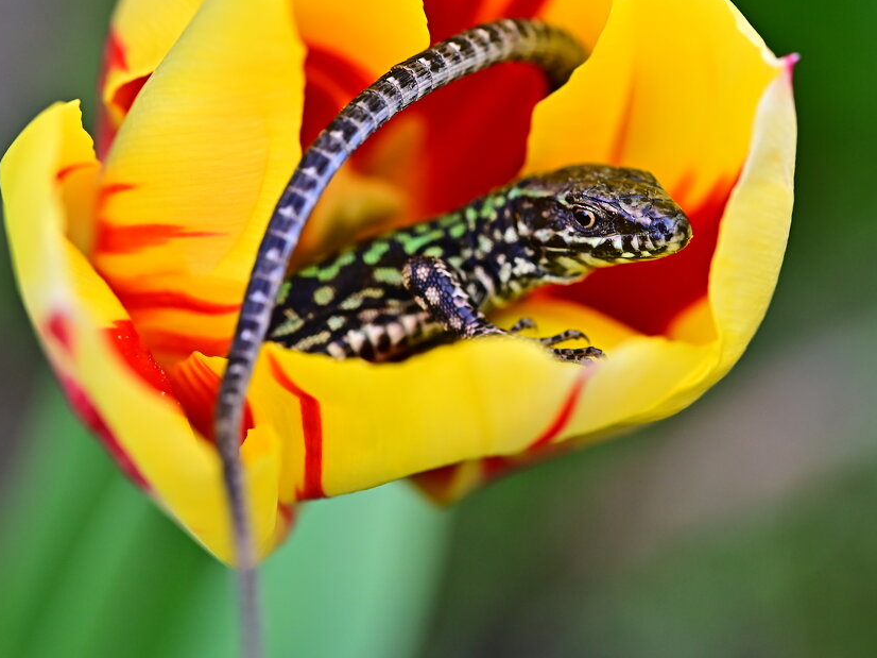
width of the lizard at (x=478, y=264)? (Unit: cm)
1.2 centimeters
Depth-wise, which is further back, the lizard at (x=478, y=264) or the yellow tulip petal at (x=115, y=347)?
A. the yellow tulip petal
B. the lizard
B
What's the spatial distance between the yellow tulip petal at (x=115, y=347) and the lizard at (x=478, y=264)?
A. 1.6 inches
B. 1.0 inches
A
